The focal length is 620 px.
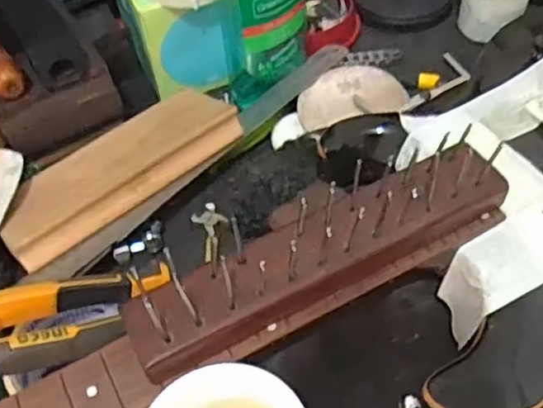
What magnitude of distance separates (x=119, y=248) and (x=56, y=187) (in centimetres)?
6.8

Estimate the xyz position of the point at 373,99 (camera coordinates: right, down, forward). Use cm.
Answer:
(9.6, -9.8, 58.5)

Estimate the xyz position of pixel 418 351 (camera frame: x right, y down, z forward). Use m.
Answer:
(0.101, 0.101, 0.426)

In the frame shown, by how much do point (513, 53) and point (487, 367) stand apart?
318mm

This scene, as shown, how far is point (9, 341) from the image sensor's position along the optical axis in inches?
13.80

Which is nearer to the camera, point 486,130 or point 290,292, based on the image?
point 290,292

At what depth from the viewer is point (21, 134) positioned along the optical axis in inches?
20.04

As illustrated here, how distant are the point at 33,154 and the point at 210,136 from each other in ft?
0.490

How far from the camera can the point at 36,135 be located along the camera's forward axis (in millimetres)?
513

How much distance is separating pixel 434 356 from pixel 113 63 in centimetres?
42.9

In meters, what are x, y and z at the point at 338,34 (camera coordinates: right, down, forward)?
(0.070, -0.175, 0.645)

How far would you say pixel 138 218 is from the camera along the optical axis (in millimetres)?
483

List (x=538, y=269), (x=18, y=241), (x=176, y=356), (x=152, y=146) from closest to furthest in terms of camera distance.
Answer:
1. (x=176, y=356)
2. (x=538, y=269)
3. (x=18, y=241)
4. (x=152, y=146)

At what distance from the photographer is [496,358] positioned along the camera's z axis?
0.404m

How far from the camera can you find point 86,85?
525 millimetres

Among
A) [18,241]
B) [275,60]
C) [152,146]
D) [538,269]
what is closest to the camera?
[538,269]

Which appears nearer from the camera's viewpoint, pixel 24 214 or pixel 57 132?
pixel 24 214

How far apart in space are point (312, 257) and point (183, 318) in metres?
0.084

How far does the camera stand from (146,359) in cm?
34.6

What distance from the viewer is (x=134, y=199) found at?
0.480m

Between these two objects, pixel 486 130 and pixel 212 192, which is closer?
pixel 486 130

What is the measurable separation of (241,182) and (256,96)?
0.156 meters

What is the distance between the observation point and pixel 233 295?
365 millimetres
